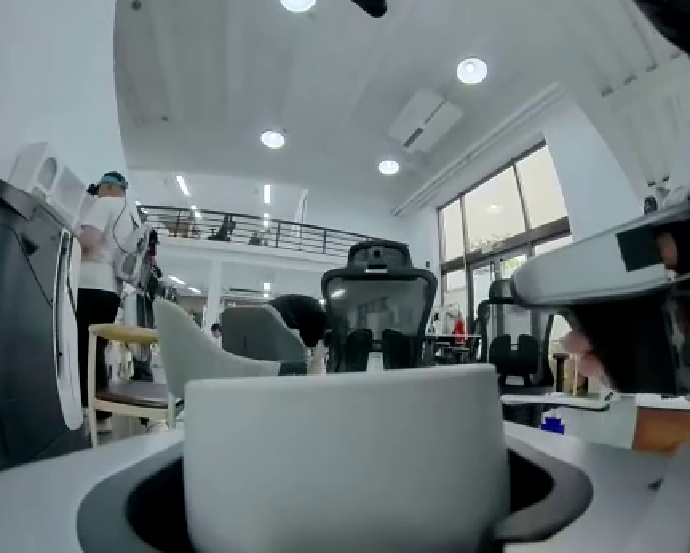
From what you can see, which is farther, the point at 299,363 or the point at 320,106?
the point at 320,106

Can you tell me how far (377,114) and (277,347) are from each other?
5656 millimetres

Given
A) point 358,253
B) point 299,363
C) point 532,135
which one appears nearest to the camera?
point 299,363

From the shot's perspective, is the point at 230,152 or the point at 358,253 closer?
the point at 358,253

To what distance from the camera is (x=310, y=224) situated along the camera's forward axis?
6373mm

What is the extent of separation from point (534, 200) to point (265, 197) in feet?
21.662

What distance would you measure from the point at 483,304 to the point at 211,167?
6950 mm

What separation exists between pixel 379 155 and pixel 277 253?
3534 millimetres

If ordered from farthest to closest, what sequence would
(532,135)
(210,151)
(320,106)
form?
(210,151) → (320,106) → (532,135)

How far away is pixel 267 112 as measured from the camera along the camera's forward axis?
16.290 feet

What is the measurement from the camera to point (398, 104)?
180.89 inches

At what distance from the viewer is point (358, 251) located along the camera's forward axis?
1110 millimetres

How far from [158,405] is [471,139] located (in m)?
6.201

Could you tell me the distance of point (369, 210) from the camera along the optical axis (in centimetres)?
676.6

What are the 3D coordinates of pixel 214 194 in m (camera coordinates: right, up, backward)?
(-3.780, 2.465, -6.510)

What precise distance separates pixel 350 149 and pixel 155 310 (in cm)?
621.9

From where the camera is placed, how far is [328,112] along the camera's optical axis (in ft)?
16.267

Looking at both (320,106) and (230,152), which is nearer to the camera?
(320,106)

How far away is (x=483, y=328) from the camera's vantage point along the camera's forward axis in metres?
1.445

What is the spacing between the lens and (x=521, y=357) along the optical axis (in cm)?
120.1

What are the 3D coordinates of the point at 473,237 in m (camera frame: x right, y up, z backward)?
(2.872, 0.926, -5.046)

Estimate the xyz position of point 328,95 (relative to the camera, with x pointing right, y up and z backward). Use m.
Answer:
(-0.364, 3.869, -4.579)

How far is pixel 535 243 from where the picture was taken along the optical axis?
142.97 inches
